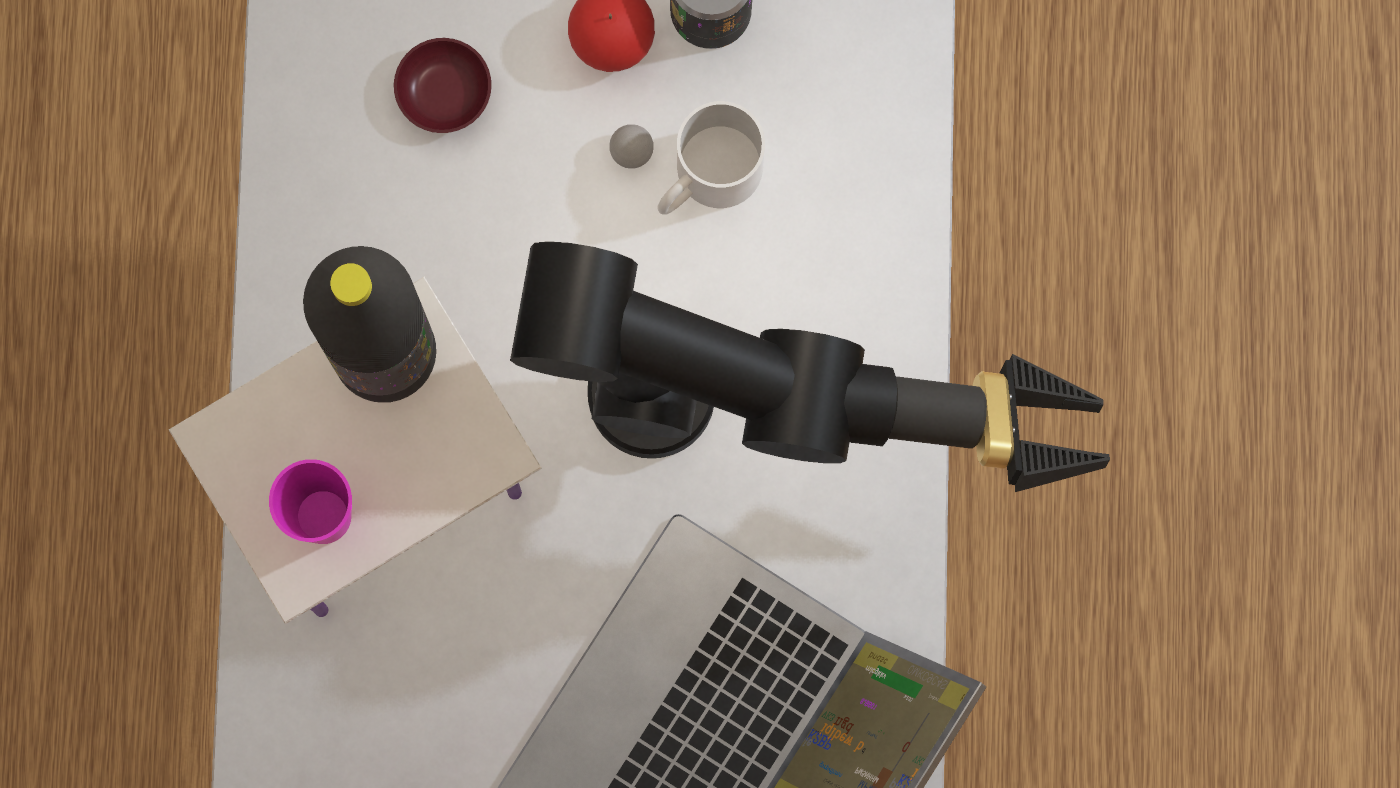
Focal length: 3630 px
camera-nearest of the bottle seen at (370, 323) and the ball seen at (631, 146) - the bottle
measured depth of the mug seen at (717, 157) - 327 centimetres
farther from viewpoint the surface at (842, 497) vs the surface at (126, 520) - the surface at (126, 520)
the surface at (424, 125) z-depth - 326 centimetres
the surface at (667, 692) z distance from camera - 319 centimetres
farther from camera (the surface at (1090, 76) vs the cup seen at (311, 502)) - the surface at (1090, 76)
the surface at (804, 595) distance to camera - 320 centimetres
